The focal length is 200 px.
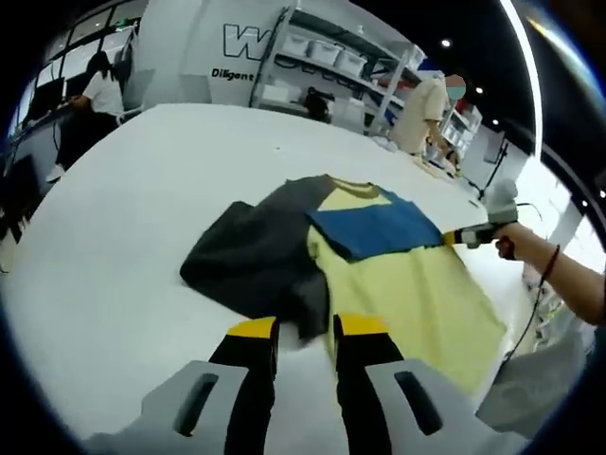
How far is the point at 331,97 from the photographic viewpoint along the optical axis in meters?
2.422

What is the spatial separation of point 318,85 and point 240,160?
8.659ft

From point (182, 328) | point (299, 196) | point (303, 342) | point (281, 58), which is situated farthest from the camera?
point (281, 58)

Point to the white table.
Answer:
(124,227)

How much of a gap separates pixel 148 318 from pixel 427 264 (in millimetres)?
338

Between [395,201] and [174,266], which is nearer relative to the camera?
[174,266]

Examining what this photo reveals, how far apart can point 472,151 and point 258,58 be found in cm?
482.5

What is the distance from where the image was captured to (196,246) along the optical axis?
15.4 cm

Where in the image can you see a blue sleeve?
(378, 227)

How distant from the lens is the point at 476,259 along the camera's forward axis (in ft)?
1.186

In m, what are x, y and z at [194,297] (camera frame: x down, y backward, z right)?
(0.056, -0.136, -0.091)

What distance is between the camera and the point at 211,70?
1.611 metres

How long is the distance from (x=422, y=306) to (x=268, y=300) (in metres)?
0.176

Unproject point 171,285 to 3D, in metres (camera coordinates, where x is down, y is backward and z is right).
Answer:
(0.049, -0.134, -0.113)

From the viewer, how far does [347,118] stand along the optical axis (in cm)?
189.0

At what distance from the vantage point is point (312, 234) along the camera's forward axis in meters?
0.225

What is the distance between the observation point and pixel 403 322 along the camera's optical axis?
0.174m

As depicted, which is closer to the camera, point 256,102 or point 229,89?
point 256,102

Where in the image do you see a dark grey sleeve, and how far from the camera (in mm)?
(251, 262), 165 mm

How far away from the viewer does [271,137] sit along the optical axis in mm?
498
